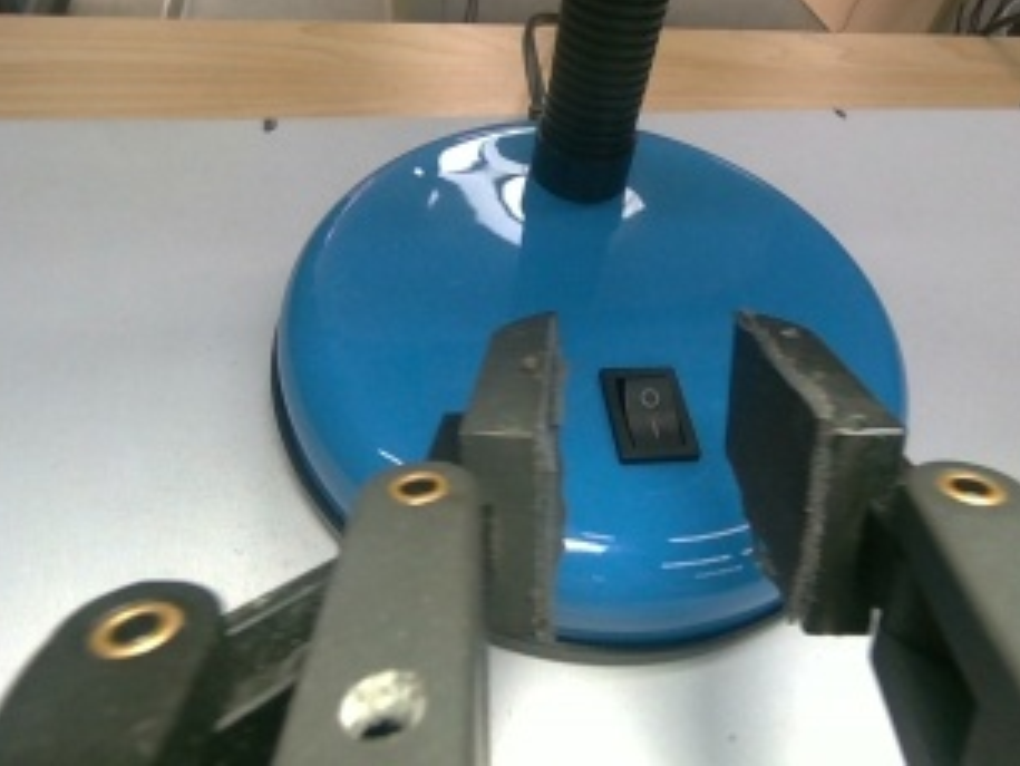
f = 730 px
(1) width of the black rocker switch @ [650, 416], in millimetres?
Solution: 14 millimetres.
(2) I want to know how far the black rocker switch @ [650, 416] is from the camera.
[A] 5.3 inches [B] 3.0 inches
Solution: [A] 5.3 inches
